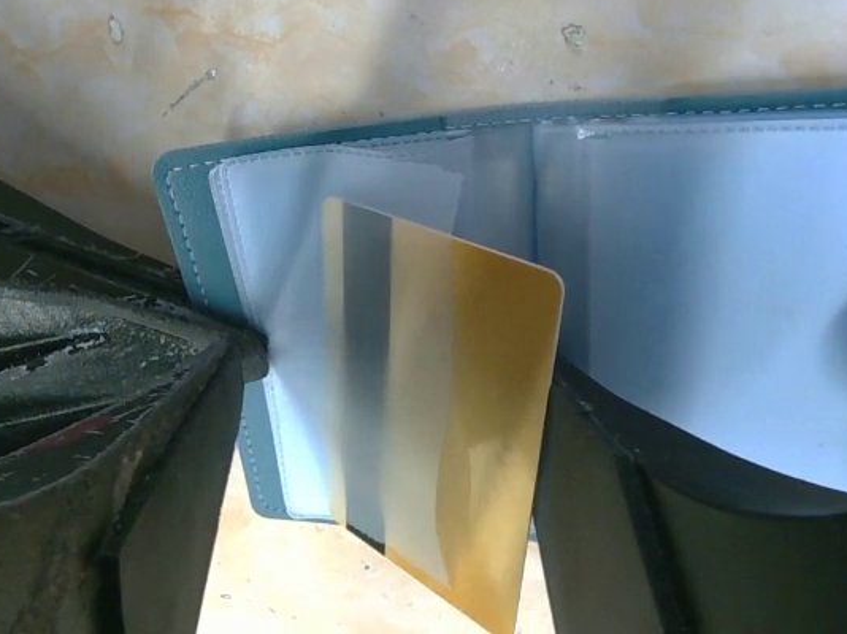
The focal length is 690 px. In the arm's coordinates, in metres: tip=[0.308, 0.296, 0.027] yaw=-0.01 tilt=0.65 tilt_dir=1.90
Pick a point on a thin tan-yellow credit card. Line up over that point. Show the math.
Thin tan-yellow credit card: pixel (440, 428)
Going straight down, the gripper lands at: (380, 352)
Error right in the image ≈ 0.016 m
Error up in the image ≈ -0.008 m
Image right, in the arm's axes = (cos(yaw), sin(yaw)) = (cos(-0.01), sin(-0.01)) = (1.000, -0.010)
Image up, in the arm's axes = (-sin(yaw), cos(yaw)) = (0.010, 1.000)
Move = error right · image right + error up · image up = 0.016 · (1.000, -0.010) + (-0.008) · (0.010, 1.000) = (0.016, -0.008) m
New position = tip + move = (0.308, 0.296) + (0.016, -0.008) = (0.324, 0.288) m
Distance to move = √(0.016² + (-0.008)²) = 0.018 m
Lined up before moving (within 0.02 m)? 0.018 < 0.02, so yes
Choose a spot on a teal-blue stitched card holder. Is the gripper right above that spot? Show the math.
Teal-blue stitched card holder: pixel (741, 286)
Going straight down, the gripper lands at: (380, 352)
Error right in the image ≈ 0.071 m
Error up in the image ≈ 0.021 m
Image right, in the arm's axes = (cos(yaw), sin(yaw)) = (cos(-0.01), sin(-0.01)) = (1.000, -0.010)
Image up, in the arm's axes = (-sin(yaw), cos(yaw)) = (0.010, 1.000)
Move = error right · image right + error up · image up = 0.071 · (1.000, -0.010) + 0.021 · (0.010, 1.000) = (0.071, 0.020) m
New position = tip + move = (0.308, 0.296) + (0.071, 0.020) = (0.379, 0.316) m
Distance to move = √(0.071² + 0.020²) = 0.074 m
Lined up (within 0.02 m)? 0.074 ≥ 0.02, so no
